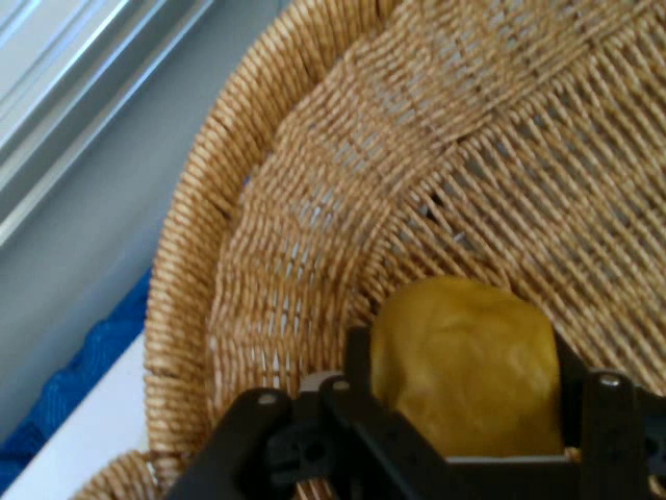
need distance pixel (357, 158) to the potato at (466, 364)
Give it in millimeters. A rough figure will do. 93
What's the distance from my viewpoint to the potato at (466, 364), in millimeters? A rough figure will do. 149
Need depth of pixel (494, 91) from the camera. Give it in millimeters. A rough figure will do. 224
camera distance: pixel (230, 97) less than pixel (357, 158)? yes
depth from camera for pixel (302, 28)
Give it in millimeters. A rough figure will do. 176
